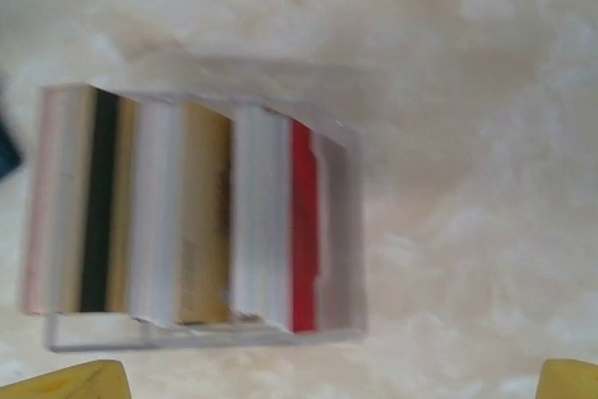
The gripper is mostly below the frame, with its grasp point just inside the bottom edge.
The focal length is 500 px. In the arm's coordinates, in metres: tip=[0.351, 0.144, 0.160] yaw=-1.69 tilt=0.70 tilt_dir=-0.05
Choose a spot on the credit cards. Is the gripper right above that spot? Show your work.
Credit cards: at (203, 209)
Going straight down, the gripper lands at: (350, 347)
Gap right in the picture ≈ -0.055 m
Gap up in the picture ≈ 0.054 m
Picture right, in the arm's axes = (cos(yaw), sin(yaw)) = (cos(-1.69), sin(-1.69)) = (-0.119, -0.993)
Picture up, in the arm's axes = (-sin(yaw), cos(yaw)) = (0.993, -0.119)
Move = gap right * picture right + gap up * picture up = -0.055 * (-0.119, -0.993) + 0.054 * (0.993, -0.119) = (0.060, 0.048) m
Target = tip + move = (0.351, 0.144) + (0.060, 0.048) = (0.411, 0.192) m
Length of the move = sqrt(0.060^2 + 0.048^2) = 0.077 m
Lined up (within 0.02 m)? 0.077 >= 0.02, so no
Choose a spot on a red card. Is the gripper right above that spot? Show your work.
Red card: at (302, 222)
Going straight down, the gripper lands at: (350, 347)
Gap right in the picture ≈ -0.017 m
Gap up in the picture ≈ 0.050 m
Picture right, in the arm's axes = (cos(yaw), sin(yaw)) = (cos(-1.69), sin(-1.69)) = (-0.119, -0.993)
Picture up, in the arm's axes = (-sin(yaw), cos(yaw)) = (0.993, -0.119)
Move = gap right * picture right + gap up * picture up = -0.017 * (-0.119, -0.993) + 0.050 * (0.993, -0.119) = (0.052, 0.011) m
Target = tip + move = (0.351, 0.144) + (0.052, 0.011) = (0.403, 0.155) m
Length of the move = sqrt(0.052^2 + 0.011^2) = 0.053 m
Lined up (within 0.02 m)? 0.053 >= 0.02, so no
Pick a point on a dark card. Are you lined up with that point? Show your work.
Dark card: at (105, 202)
Going straight down, the gripper lands at: (350, 347)
Gap right in the picture ≈ -0.091 m
Gap up in the picture ≈ 0.056 m
Picture right, in the arm's axes = (cos(yaw), sin(yaw)) = (cos(-1.69), sin(-1.69)) = (-0.119, -0.993)
Picture up, in the arm's axes = (-sin(yaw), cos(yaw)) = (0.993, -0.119)
Move = gap right * picture right + gap up * picture up = -0.091 * (-0.119, -0.993) + 0.056 * (0.993, -0.119) = (0.066, 0.084) m
Target = tip + move = (0.351, 0.144) + (0.066, 0.084) = (0.417, 0.228) m
Length of the move = sqrt(0.066^2 + 0.084^2) = 0.107 m
Lined up (within 0.02 m)? 0.107 >= 0.02, so no
